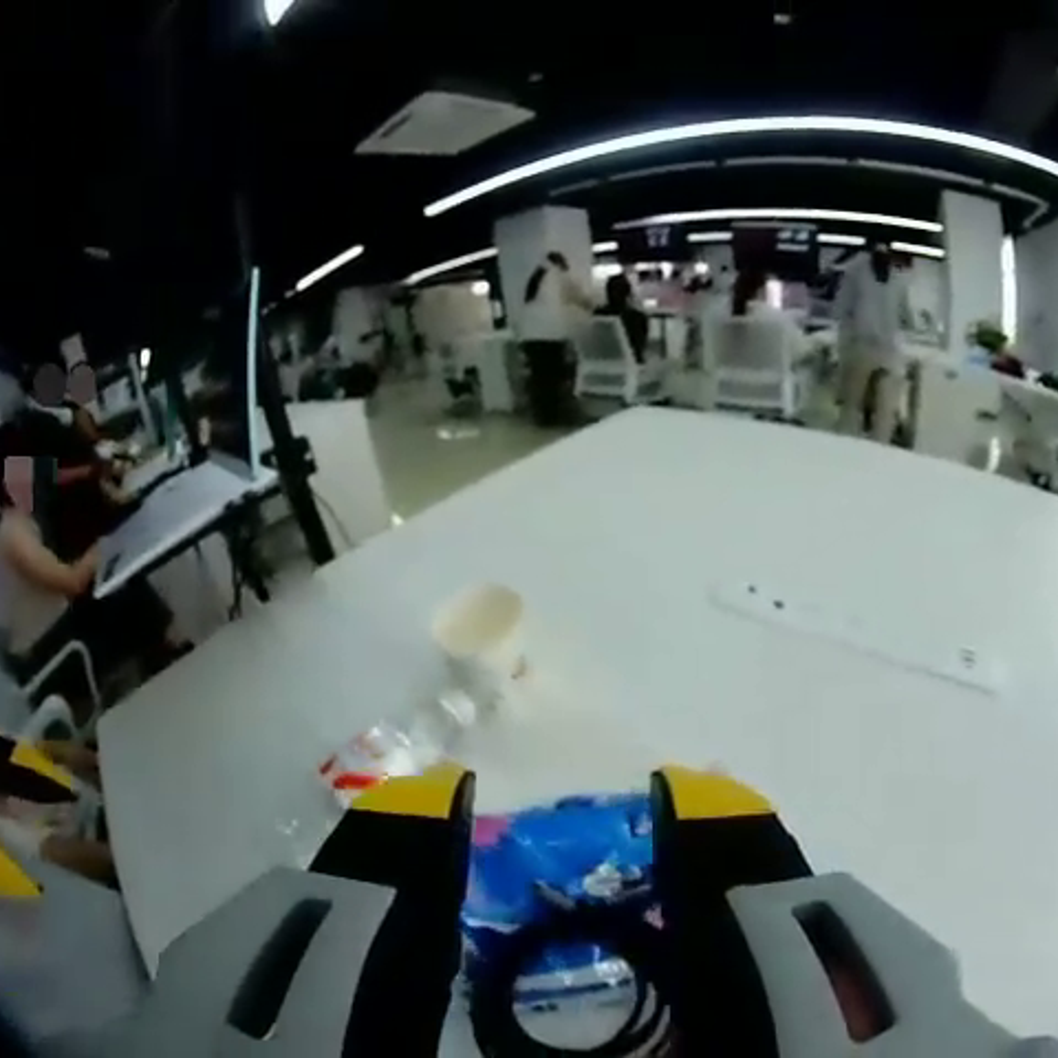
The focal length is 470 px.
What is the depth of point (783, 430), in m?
0.826
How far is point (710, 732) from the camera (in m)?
0.295
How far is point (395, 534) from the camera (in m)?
0.630
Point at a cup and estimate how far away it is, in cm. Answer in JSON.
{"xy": [477, 629], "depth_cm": 32.0}
